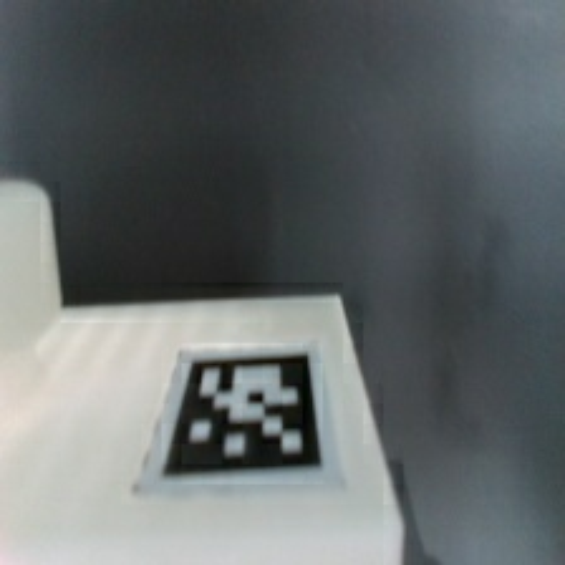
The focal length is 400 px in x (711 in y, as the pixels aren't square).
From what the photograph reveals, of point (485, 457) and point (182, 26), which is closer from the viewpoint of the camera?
point (182, 26)

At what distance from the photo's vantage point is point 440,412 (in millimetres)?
125

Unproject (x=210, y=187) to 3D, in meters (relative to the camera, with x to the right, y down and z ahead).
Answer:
(-0.021, -0.014, 0.111)

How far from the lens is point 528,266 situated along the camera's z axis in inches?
4.57

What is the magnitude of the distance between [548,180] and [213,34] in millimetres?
95

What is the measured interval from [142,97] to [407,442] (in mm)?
97

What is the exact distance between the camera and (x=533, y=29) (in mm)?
104

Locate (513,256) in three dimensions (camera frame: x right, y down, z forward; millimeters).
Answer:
(65, -4, 115)

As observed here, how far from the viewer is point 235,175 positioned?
0.362ft

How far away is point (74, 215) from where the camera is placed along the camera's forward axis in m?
0.112

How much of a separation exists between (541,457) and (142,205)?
0.428 feet

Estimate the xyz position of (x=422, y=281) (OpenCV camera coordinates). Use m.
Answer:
(0.040, 0.001, 0.117)

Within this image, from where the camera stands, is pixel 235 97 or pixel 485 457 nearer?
pixel 235 97

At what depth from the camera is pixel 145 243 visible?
4.47 inches

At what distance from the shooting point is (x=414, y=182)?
0.111 m

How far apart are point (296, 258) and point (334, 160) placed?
0.019 meters

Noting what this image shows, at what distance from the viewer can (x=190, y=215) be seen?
112mm

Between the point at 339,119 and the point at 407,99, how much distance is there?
18 millimetres

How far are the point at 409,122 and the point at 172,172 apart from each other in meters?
0.065

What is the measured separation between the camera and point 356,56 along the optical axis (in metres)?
0.105
